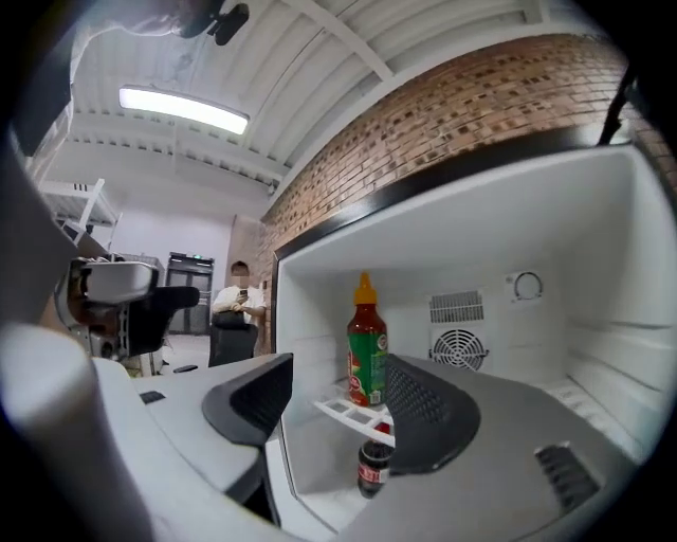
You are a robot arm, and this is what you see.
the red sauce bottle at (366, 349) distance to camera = 185 mm.
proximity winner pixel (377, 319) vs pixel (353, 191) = Pixel (377, 319).
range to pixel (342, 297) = 290 mm.
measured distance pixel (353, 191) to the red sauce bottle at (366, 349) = 887 mm.
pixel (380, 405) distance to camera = 169 mm.
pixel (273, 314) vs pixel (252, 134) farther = Pixel (252, 134).
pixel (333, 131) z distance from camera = 1134 mm.
